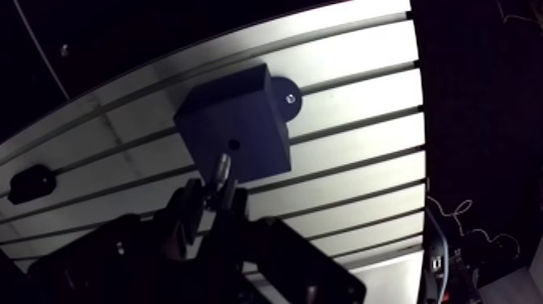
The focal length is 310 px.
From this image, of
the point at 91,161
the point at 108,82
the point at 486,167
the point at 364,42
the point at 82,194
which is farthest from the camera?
the point at 486,167

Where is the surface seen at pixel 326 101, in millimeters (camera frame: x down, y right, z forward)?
(-58, 56, 296)

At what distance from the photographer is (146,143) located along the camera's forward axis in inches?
12.70

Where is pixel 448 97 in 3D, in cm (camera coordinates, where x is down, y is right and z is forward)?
(-30.9, 88.5, 130.9)

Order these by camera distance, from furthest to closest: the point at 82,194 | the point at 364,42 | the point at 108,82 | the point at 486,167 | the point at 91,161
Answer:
1. the point at 486,167
2. the point at 82,194
3. the point at 91,161
4. the point at 108,82
5. the point at 364,42

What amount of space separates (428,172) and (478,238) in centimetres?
88.7

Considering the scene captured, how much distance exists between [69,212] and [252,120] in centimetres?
33.9

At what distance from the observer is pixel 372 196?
36.4 cm

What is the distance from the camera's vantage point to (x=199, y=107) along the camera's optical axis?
9.07 inches

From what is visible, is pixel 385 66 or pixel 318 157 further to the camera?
pixel 318 157

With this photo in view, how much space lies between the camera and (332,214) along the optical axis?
1.240 ft

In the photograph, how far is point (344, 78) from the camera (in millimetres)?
287

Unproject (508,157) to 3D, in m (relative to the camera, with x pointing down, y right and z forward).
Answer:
(-0.020, 1.473, 1.476)

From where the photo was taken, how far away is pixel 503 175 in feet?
5.080

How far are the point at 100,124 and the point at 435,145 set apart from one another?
1566 mm

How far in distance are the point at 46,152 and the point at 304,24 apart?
13.69 inches

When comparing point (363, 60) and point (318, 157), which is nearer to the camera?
point (363, 60)

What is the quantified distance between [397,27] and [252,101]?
0.158 meters

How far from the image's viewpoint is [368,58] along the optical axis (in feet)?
0.884

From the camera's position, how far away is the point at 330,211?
0.375 meters

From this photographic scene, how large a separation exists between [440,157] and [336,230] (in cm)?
139.5

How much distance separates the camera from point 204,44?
26.4 centimetres

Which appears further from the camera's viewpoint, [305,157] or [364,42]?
[305,157]
